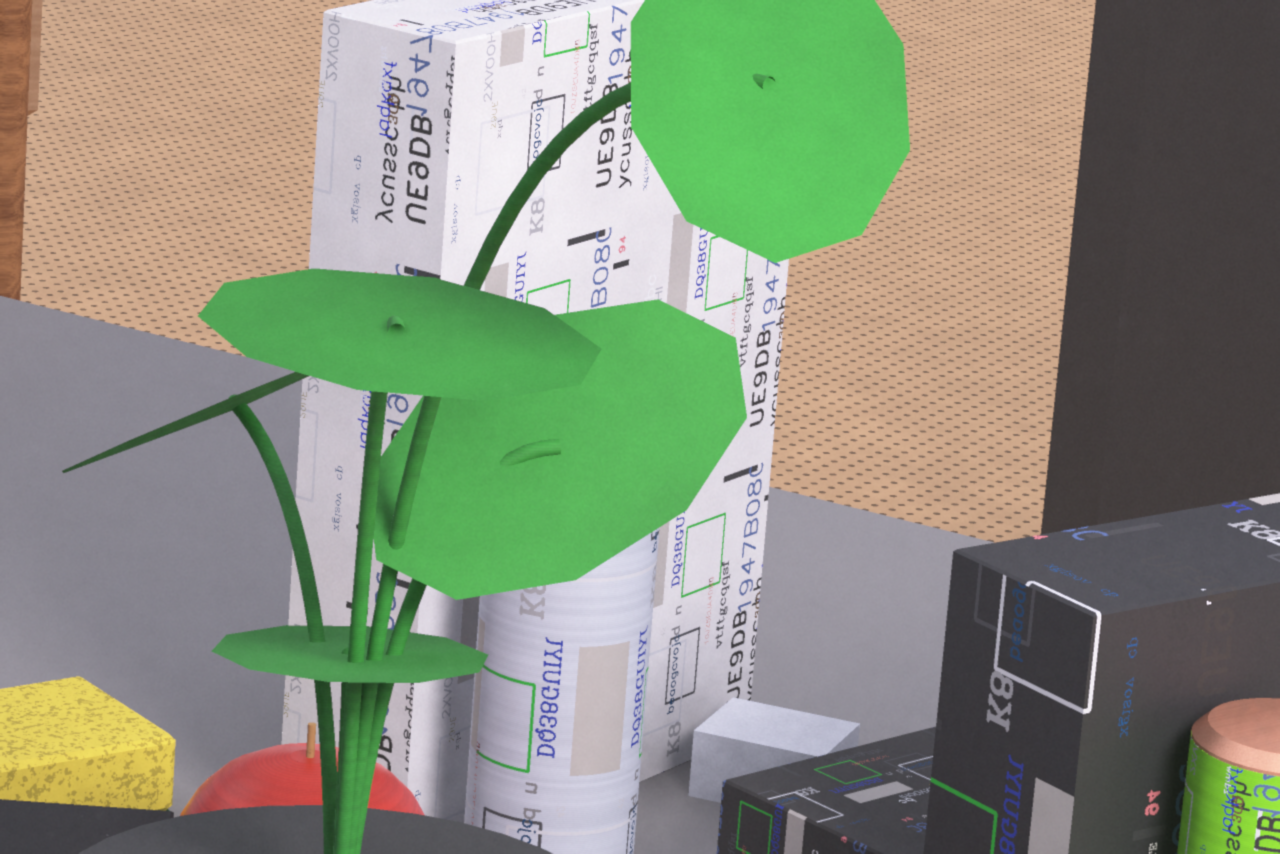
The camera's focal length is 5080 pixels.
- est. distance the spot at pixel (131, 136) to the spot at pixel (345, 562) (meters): 3.64
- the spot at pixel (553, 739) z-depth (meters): 1.54
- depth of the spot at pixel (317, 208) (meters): 1.55
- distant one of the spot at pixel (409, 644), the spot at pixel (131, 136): spot at pixel (131, 136)
